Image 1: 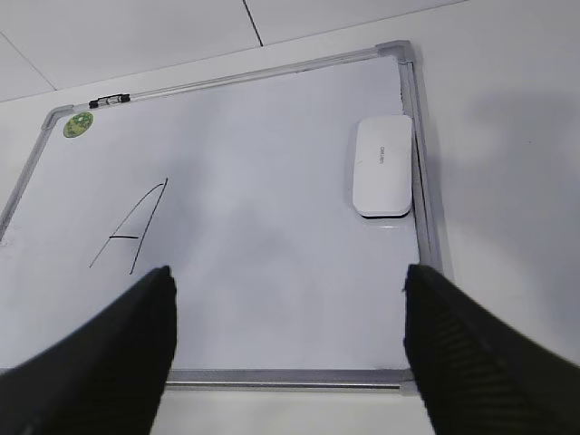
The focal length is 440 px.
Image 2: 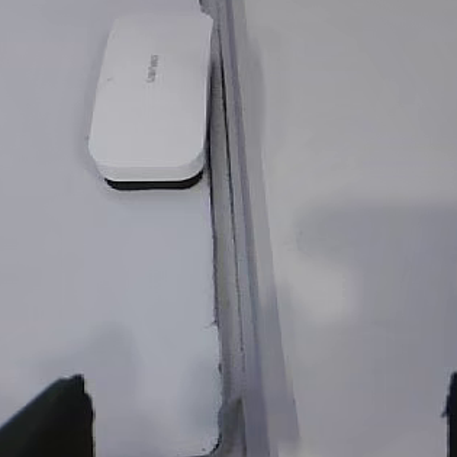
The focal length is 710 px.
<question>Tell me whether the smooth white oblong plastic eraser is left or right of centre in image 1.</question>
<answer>right</answer>
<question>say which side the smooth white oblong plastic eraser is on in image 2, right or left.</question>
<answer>left</answer>
